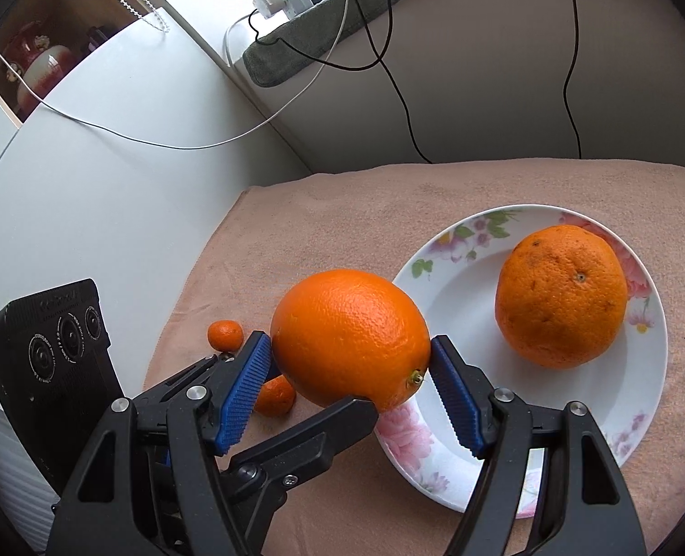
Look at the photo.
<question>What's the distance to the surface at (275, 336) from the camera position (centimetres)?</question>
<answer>11.3 centimetres</answer>
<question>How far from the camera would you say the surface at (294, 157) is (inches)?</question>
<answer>21.1 inches</answer>
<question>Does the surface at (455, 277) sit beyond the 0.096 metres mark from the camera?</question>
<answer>Yes</answer>
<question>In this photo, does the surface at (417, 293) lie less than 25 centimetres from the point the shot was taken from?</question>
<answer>Yes</answer>
